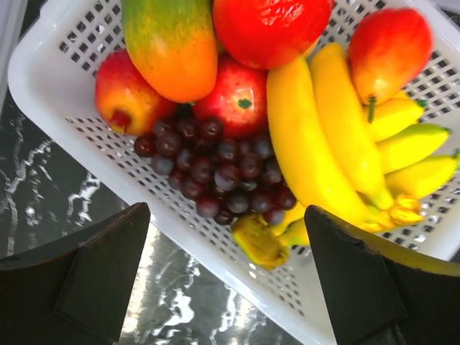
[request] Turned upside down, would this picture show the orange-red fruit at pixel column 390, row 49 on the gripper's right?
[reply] no
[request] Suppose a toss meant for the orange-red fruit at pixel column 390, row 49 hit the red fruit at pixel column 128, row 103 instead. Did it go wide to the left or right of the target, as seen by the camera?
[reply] left
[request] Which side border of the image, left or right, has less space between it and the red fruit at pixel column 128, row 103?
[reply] left
